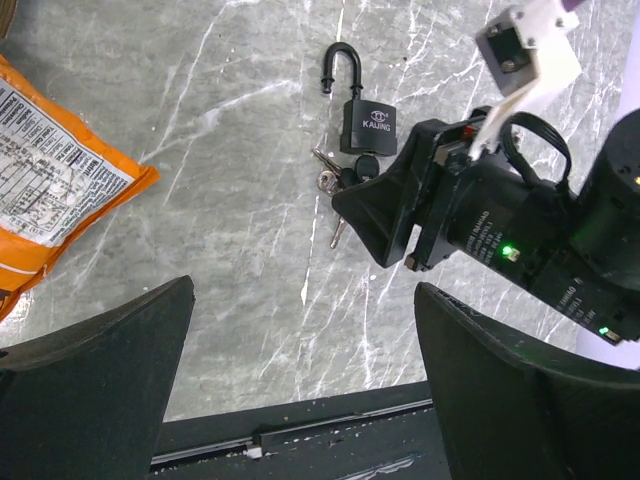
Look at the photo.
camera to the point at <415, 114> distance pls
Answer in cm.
44.0 cm
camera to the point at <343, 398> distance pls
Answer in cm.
44.2 cm
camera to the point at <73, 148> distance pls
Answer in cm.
21.8 cm
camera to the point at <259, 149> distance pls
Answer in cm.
34.8 cm
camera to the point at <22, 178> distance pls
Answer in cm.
21.2 cm
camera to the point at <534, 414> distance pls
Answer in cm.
6.6 cm
